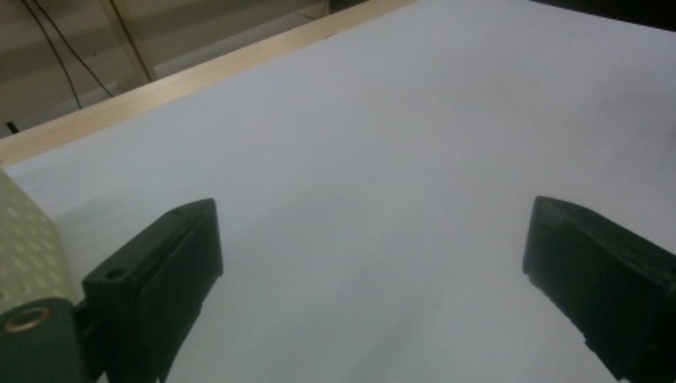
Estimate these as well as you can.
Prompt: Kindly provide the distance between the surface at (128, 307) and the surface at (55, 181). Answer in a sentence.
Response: Taking depth into account, the surface at (128, 307) and the surface at (55, 181) are 29.9 cm apart.

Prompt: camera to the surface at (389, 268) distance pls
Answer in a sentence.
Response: From where the picture was taken, the surface at (389, 268) is about 21.4 cm away.

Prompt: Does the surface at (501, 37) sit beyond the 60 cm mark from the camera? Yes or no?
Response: No.

